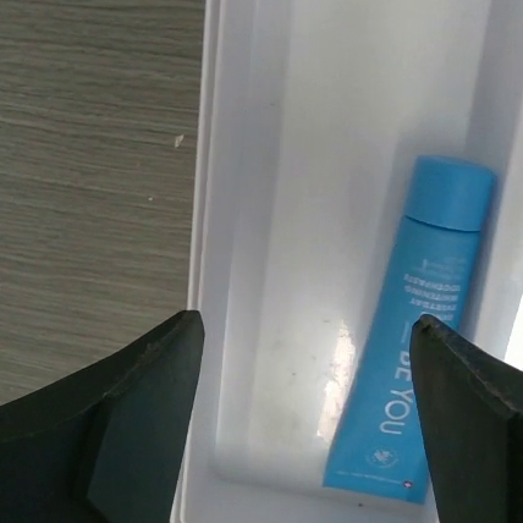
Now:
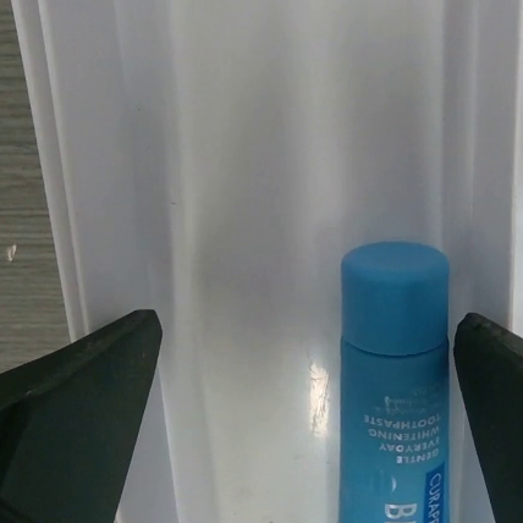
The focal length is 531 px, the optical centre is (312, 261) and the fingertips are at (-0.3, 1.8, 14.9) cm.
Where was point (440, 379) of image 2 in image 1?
[467, 257]
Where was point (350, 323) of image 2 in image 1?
[411, 199]
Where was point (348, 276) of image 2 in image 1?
[420, 166]
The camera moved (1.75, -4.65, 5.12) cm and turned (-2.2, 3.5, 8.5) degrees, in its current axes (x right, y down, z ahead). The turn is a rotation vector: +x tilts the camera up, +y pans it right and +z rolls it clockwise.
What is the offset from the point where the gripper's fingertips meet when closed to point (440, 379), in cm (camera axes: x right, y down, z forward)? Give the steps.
In image 1: (467, 257)
Lens distortion: small
With the camera's turn undone = (467, 257) rotated by (2.2, -3.5, -8.5) degrees = (429, 217)
Disparity in y = 217 − 379 = -162 px
Pixels from centre = 217 − 261 = -44 px
Depth = (focal length × move down − pixels from centre × move ahead) / disparity = (531 × (-4.65) − (-44) × 5.12) / (-162) = (-2469.15 − (-225.28)) / (-162) = -2243.87 / (-162) = 13.9 cm
Right of the camera = (x − centre x) × depth / focal length = (440 − 312) × 13.9 / 531 = 3.4 cm
Down from the camera = (y − centre y) × depth / focal length = (379 − 261) × 13.9 / 531 = 3.1 cm
Offset = (right, down, depth) − fingertips = (3.4, 3.1, 13.9) − (-0.3, 1.8, 14.9) = (3.7, 1.3, -1.0) cm
Is that point where the fingertips would close? maybe
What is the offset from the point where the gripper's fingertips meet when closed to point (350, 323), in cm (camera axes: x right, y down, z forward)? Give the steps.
In image 1: (411, 199)
Lens distortion: small
With the camera's turn undone = (411, 199) rotated by (2.2, -3.5, -8.5) degrees = (367, 167)
Disparity in y = 167 − 323 = -156 px
Pixels from centre = 167 − 261 = -94 px
Depth = (focal length × move down − pixels from centre × move ahead) / disparity = (531 × (-4.65) − (-94) × 5.12) / (-156) = (-2469.15 − (-481.28)) / (-156) = -1987.87 / (-156) = 12.7 cm
Right of the camera = (x − centre x) × depth / focal length = (350 − 312) × 12.7 / 531 = 0.9 cm
Down from the camera = (y − centre y) × depth / focal length = (323 − 261) × 12.7 / 531 = 1.5 cm
Offset = (right, down, depth) − fingertips = (0.9, 1.5, 12.7) − (-0.3, 1.8, 14.9) = (1.2, -0.3, -2.2) cm
Is that point where the fingertips would close? no
